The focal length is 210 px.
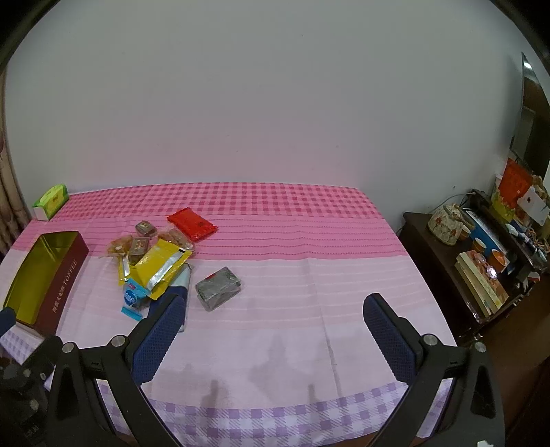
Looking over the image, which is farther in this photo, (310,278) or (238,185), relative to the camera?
(238,185)

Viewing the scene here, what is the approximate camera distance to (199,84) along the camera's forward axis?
399 millimetres

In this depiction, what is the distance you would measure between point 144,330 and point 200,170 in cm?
54.8

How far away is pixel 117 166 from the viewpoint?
1.626ft

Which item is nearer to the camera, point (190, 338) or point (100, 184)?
point (190, 338)

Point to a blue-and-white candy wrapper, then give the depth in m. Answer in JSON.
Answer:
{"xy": [132, 297], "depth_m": 0.245}

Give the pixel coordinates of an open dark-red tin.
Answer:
(58, 279)

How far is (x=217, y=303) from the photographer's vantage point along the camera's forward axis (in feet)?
0.93

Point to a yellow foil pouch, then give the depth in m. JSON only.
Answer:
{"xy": [162, 266], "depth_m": 0.288}

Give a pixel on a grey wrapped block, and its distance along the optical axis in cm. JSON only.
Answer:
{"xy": [218, 287], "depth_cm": 28.3}

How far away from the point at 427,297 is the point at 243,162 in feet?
1.78

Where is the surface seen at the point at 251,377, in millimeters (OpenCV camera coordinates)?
(-28, 174, 213)

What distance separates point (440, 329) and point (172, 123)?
748 millimetres

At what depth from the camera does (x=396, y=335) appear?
6.8cm

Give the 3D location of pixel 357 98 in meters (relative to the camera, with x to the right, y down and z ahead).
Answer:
(0.222, -0.360, 0.446)

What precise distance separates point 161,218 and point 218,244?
167 millimetres

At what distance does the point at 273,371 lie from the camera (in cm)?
22.1

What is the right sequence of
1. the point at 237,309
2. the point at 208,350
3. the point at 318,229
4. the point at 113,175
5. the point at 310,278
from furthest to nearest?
1. the point at 113,175
2. the point at 318,229
3. the point at 310,278
4. the point at 237,309
5. the point at 208,350

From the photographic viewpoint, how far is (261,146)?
52.4cm

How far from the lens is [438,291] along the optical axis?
493 mm

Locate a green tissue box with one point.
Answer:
(52, 201)

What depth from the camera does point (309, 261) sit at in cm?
37.1

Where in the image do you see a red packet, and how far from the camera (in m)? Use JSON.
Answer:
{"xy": [193, 224], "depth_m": 0.408}
